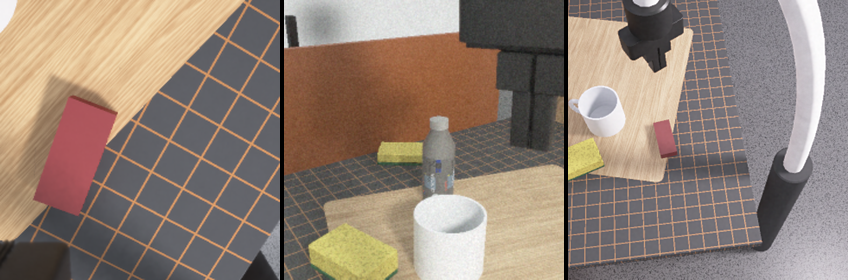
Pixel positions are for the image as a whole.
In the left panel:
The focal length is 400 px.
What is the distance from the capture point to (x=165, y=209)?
1.142 feet

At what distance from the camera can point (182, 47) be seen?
0.321 metres

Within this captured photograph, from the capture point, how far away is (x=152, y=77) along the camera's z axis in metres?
0.326

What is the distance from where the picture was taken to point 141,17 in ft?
1.042

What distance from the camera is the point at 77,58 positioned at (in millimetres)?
324

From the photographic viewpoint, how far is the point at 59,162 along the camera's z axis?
0.320 metres

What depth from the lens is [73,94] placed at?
329 mm

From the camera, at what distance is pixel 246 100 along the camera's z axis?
1.081 ft

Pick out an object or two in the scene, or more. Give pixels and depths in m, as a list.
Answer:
- block (75, 154): 0.319 m
